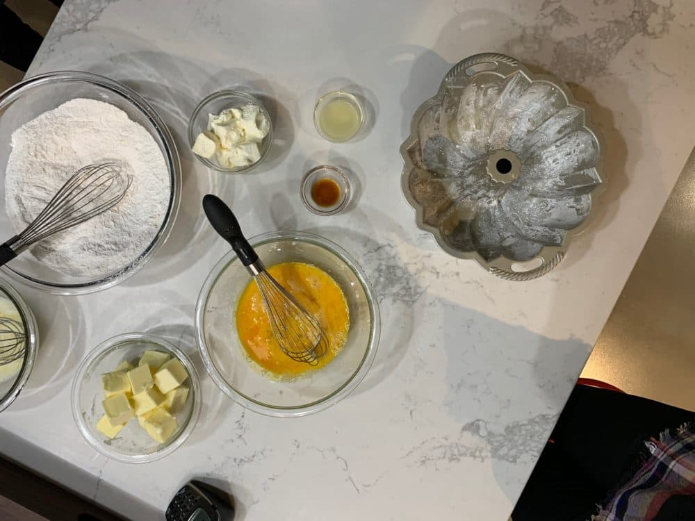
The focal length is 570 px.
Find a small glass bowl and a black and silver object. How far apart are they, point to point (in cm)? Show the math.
Small glass bowl: at (234, 353), depth ~ 75.0 cm
Black and silver object: at (272, 294), depth ~ 71.8 cm
Difference in the image plane ~ 9.8 cm
Depth difference = 75.0 - 71.8 = 3.2 cm
Distance = sqrt(difference in the image plane**2 + depth difference**2) = sqrt(9.8**2 + 3.2**2) = 10.3 cm
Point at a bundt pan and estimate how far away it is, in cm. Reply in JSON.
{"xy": [503, 167], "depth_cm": 70.6}
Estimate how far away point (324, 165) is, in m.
0.736
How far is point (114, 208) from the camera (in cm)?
71.6
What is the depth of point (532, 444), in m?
0.737
